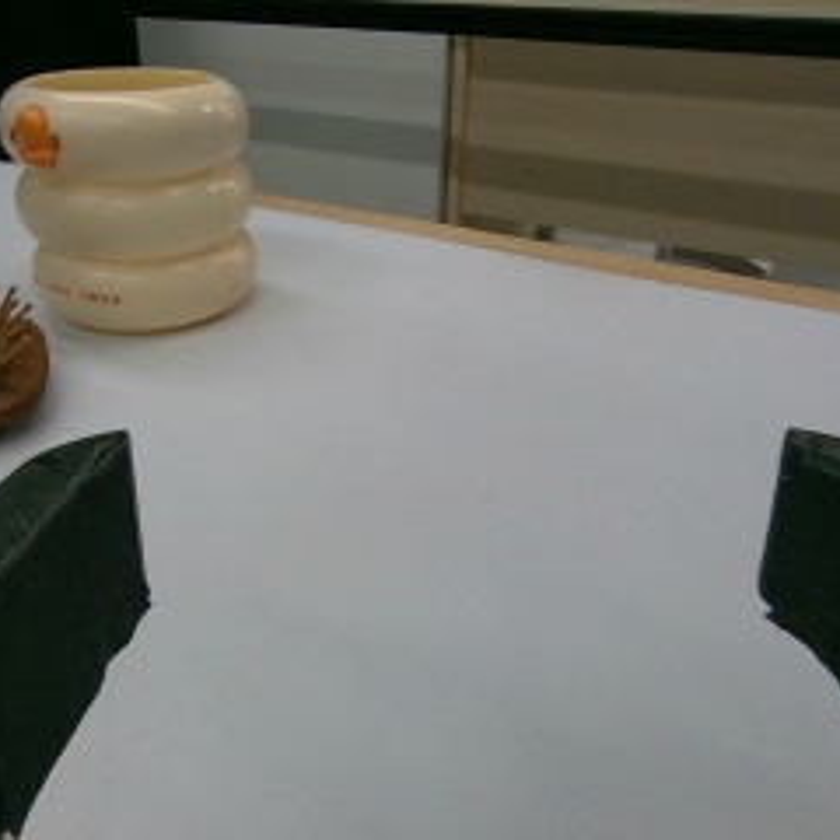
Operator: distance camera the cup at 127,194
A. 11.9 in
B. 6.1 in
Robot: A. 11.9 in
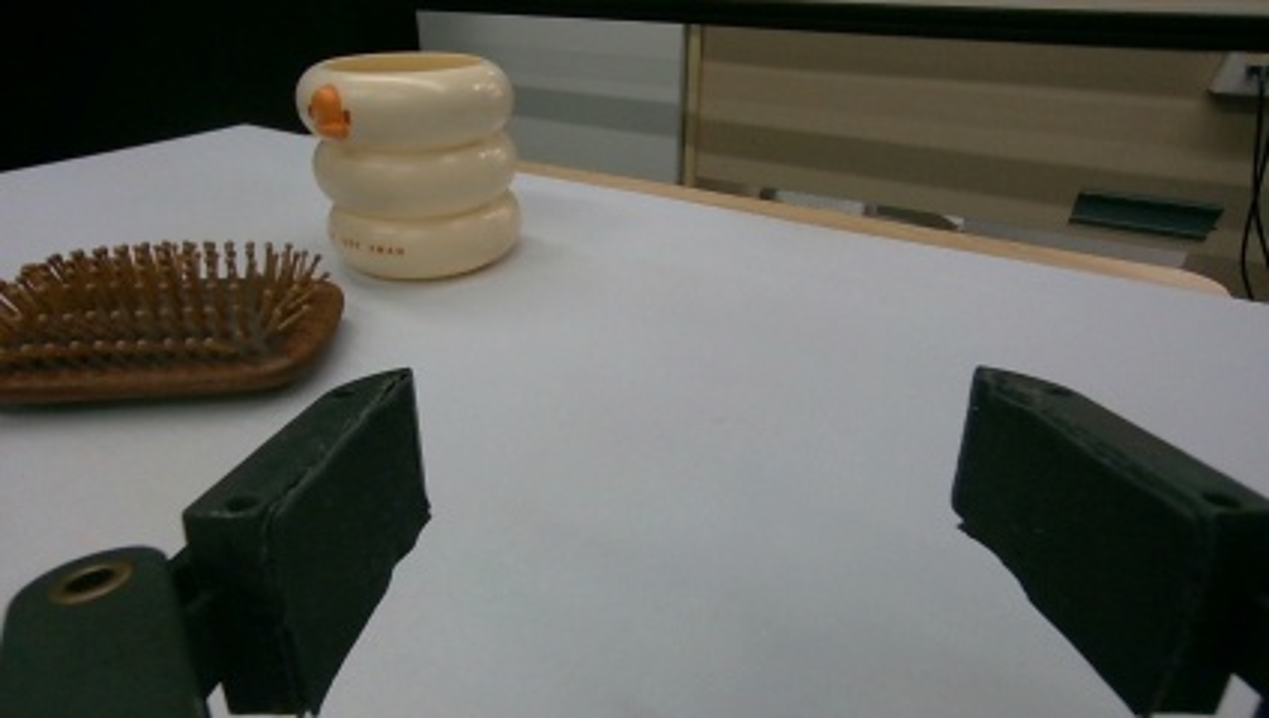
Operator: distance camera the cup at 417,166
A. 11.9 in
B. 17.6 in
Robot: A. 11.9 in
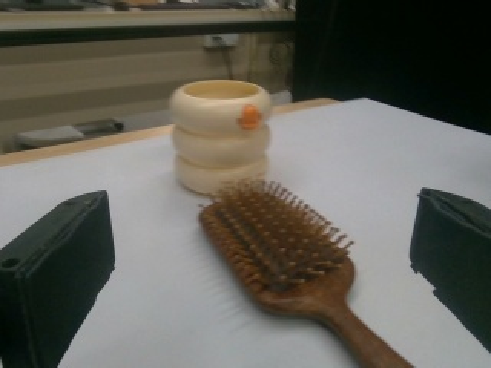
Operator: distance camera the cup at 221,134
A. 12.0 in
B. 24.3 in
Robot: A. 12.0 in
